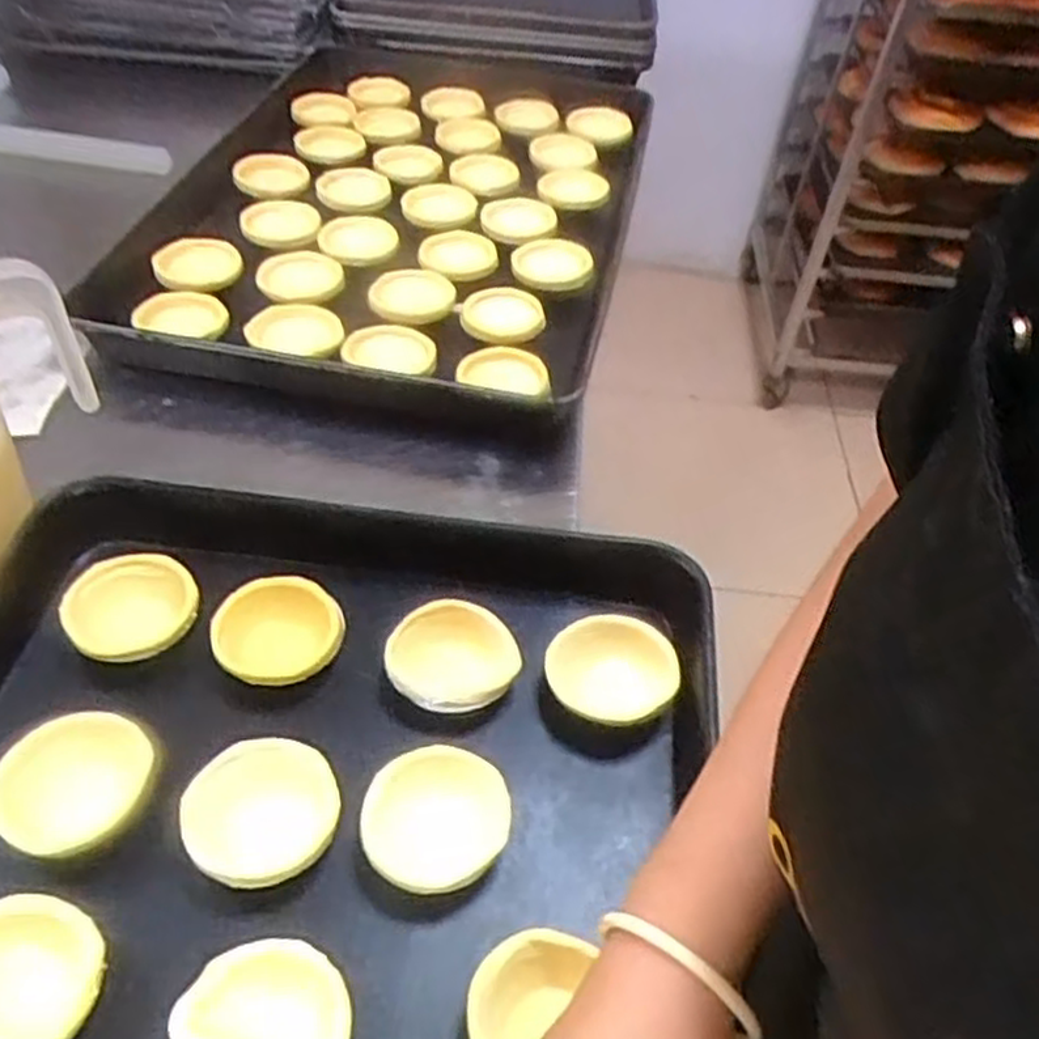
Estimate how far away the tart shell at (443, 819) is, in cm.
46.2
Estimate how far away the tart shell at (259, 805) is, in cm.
45.1
